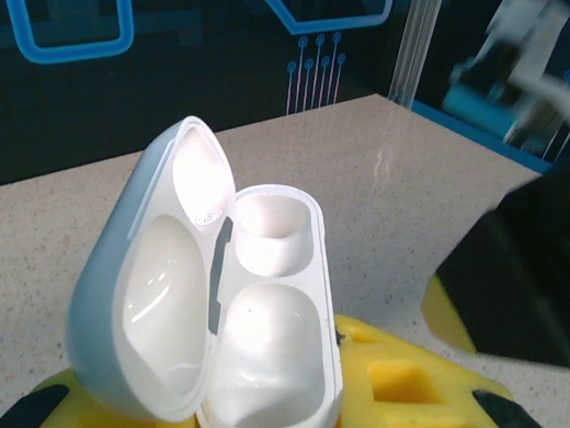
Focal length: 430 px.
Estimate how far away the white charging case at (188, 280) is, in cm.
6.4
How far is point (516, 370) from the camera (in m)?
0.36
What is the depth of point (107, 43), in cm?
52.3
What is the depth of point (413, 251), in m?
0.48
